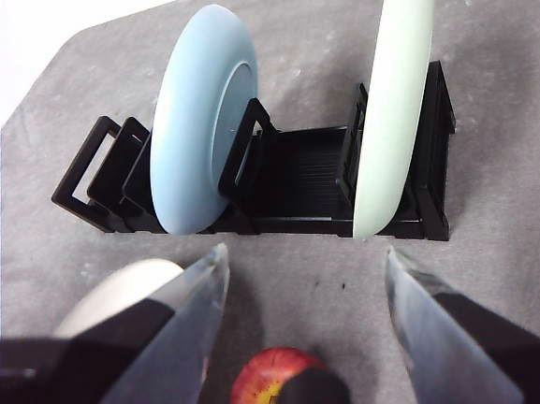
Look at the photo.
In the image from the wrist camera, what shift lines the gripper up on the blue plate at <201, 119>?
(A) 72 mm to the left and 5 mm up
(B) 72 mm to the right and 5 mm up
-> (A) 72 mm to the left and 5 mm up
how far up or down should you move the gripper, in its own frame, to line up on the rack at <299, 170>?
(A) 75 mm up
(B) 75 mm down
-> (B) 75 mm down
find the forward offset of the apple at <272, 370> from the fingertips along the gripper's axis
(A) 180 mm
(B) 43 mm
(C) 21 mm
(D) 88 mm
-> (D) 88 mm
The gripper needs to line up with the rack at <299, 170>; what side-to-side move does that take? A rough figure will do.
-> 6 mm to the left
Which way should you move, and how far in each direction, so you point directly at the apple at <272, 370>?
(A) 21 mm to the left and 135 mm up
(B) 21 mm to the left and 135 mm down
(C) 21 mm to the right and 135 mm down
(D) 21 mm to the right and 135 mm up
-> (B) 21 mm to the left and 135 mm down
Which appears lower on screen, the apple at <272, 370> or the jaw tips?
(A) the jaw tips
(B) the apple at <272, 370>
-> (B) the apple at <272, 370>
